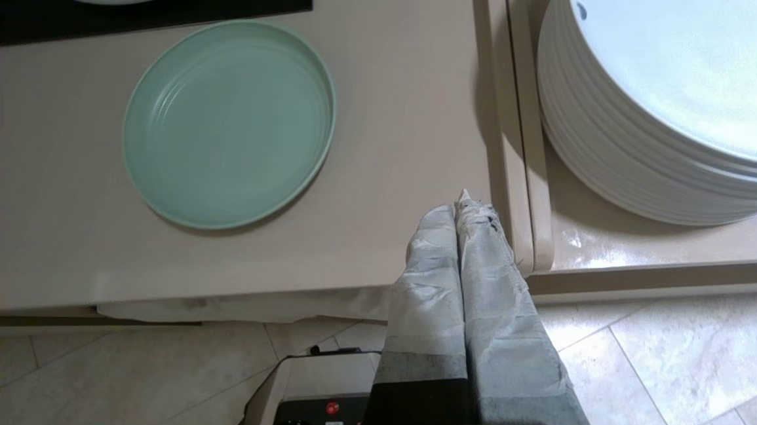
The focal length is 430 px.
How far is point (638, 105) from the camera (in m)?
0.197
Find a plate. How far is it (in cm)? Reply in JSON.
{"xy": [231, 121], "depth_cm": 36.1}
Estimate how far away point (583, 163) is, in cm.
28.5
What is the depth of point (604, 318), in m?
1.170
